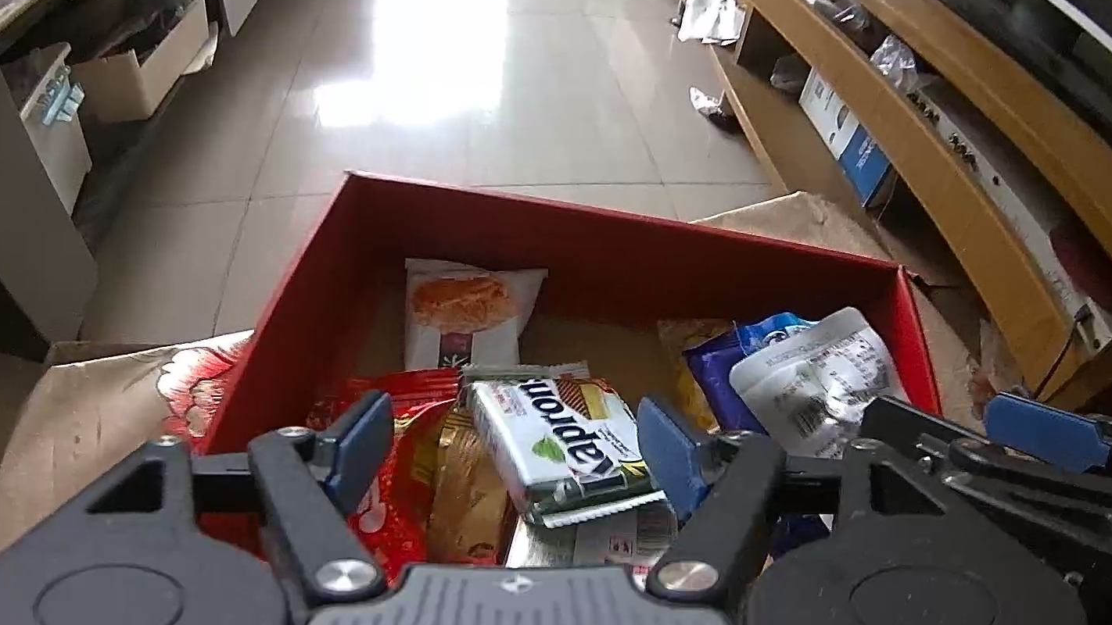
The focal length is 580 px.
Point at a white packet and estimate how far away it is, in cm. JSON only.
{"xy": [464, 316], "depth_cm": 25.9}
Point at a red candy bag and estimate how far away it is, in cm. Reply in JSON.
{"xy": [391, 520], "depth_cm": 19.0}
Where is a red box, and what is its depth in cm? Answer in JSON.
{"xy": [621, 270], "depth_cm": 27.3}
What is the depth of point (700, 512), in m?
0.075
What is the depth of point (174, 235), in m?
0.683
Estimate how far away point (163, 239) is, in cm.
67.5
